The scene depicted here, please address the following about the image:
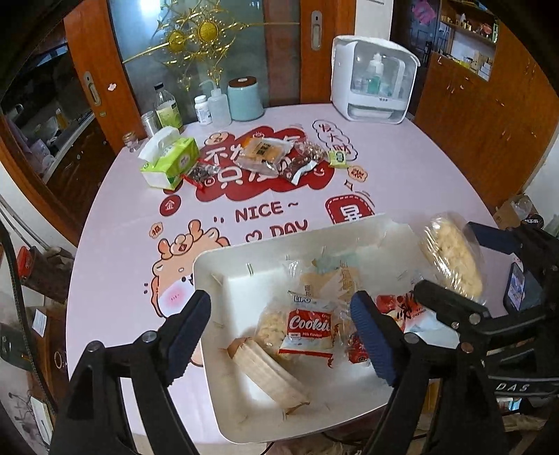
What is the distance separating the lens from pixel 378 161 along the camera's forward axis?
499 millimetres

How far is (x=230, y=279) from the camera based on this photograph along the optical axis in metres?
0.338

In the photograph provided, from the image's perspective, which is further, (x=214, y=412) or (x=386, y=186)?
(x=386, y=186)

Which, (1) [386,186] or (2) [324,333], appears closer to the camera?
(2) [324,333]

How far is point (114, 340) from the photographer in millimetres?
278

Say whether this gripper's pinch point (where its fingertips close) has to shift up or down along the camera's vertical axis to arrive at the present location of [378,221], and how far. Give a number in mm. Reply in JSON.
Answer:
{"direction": "up", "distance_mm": 60}

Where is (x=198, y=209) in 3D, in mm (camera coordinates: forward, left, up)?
(428, 167, 58)

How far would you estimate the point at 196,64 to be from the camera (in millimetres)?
508

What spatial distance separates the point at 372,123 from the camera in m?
0.613

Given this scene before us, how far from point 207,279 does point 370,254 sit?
272mm

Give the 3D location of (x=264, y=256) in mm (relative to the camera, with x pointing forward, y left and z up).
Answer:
(313, 19, -28)

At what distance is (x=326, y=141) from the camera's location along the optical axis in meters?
0.545

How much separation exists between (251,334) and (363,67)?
2.411 feet

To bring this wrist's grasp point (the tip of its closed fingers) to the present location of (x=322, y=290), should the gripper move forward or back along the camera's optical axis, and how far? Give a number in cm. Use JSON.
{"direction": "forward", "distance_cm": 15.8}

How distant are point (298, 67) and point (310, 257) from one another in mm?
687

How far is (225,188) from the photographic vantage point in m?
0.456

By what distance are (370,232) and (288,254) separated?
13.7 centimetres

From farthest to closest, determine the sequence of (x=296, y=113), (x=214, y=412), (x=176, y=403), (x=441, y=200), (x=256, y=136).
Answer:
(x=296, y=113), (x=256, y=136), (x=441, y=200), (x=176, y=403), (x=214, y=412)

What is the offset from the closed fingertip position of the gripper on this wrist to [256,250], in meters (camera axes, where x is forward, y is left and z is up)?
(0.166, 0.029, 0.017)

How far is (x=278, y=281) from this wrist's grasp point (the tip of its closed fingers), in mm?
211

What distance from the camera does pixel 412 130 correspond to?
1.991 ft

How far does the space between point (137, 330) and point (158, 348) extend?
0.324 meters

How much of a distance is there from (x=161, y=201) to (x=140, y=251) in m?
0.133

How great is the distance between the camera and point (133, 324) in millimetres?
298

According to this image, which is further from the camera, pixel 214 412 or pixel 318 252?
pixel 318 252

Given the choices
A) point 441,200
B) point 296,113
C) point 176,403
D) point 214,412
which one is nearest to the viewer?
point 214,412

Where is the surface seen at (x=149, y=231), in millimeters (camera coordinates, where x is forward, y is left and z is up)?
(403, 277, 12)
